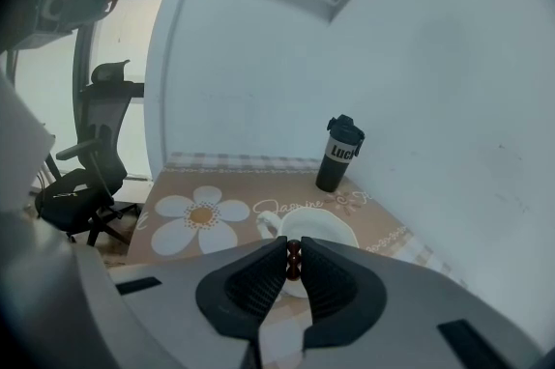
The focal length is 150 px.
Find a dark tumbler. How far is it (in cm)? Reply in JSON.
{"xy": [340, 153], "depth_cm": 34.3}
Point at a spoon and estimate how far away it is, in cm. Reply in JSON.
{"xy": [293, 259], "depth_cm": 9.9}
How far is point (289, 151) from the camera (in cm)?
109.1
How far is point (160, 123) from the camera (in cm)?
69.2
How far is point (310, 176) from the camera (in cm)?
46.4
